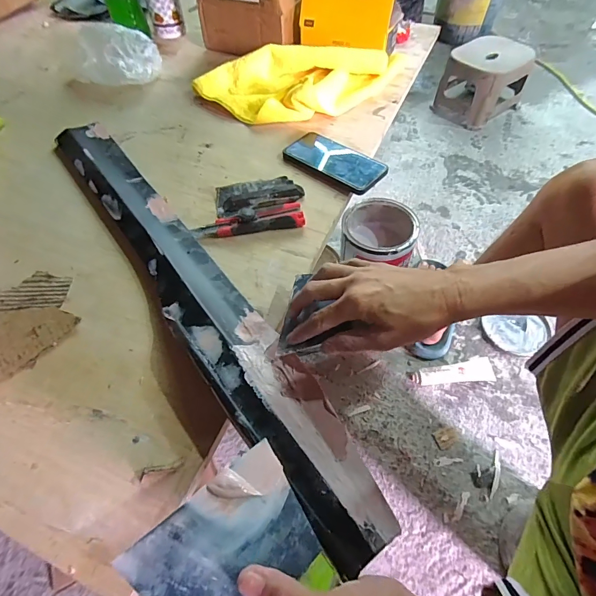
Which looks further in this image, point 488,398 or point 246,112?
point 488,398

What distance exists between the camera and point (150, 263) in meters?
0.471

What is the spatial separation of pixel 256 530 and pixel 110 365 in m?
0.259

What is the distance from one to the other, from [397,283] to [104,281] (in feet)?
1.236

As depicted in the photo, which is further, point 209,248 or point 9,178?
point 9,178

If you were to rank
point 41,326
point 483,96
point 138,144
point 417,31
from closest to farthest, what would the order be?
point 41,326
point 138,144
point 417,31
point 483,96

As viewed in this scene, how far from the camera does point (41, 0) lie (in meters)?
1.078

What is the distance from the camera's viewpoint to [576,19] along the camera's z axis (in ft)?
5.967

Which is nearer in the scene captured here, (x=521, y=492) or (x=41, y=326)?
(x=41, y=326)

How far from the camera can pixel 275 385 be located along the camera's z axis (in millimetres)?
370

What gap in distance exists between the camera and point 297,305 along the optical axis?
37.7cm

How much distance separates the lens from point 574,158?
120.8 cm

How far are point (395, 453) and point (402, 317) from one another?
51.8 cm

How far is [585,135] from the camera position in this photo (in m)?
1.261

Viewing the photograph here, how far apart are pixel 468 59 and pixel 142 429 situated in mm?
1455

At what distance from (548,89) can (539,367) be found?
4.652 ft

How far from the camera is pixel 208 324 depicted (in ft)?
1.342

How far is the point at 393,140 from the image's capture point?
130.6 cm

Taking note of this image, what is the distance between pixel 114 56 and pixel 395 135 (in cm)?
92.7

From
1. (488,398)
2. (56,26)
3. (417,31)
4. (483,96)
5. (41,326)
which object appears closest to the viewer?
(41,326)

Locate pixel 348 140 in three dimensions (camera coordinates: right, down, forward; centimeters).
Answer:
(8.8, -27.3, 64.2)

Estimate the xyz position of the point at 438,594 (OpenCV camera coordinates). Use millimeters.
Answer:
(231, 490, 611)

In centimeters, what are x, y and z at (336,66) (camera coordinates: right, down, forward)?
(7.7, -45.8, 73.4)
